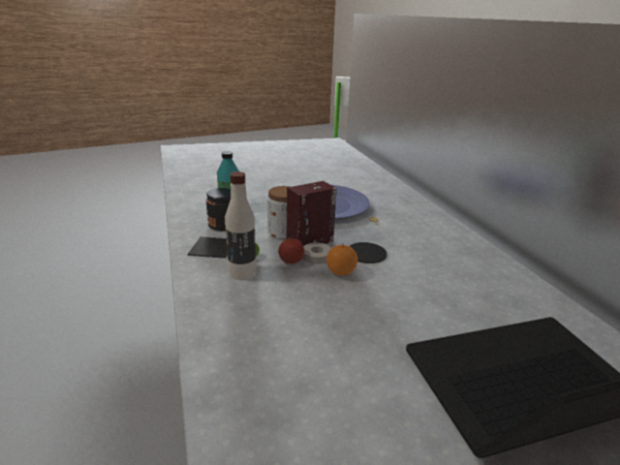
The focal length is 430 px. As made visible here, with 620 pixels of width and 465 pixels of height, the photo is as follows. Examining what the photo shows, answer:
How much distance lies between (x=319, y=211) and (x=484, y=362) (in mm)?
507

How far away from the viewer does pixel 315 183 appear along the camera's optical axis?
105.4cm

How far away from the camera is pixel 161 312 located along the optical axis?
1874 millimetres

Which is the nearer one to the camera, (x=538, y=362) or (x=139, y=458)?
(x=538, y=362)

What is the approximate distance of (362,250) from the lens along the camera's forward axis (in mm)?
1057

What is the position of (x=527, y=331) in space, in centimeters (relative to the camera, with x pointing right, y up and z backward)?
(41.0, -18.7, -77.6)

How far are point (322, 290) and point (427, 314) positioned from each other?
22.4 centimetres

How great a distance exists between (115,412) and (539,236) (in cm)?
137.3

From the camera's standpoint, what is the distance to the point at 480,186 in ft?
3.889

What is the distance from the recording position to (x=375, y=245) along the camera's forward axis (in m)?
1.081

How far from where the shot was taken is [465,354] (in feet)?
2.364

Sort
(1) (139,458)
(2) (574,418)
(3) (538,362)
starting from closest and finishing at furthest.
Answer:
(2) (574,418) < (3) (538,362) < (1) (139,458)

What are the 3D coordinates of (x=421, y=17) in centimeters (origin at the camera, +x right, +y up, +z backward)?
(36.6, 69.9, -136.4)

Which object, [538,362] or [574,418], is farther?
[538,362]

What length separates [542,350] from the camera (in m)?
0.731

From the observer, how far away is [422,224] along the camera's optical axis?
3.978ft

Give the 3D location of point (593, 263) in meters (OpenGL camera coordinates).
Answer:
(0.608, -0.066, -0.873)

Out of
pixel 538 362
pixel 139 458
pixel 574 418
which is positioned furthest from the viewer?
pixel 139 458

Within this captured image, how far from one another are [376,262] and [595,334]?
46.9 centimetres

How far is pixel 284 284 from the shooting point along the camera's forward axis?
3.027ft

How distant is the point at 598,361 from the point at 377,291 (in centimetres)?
42.0

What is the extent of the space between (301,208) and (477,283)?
437 millimetres
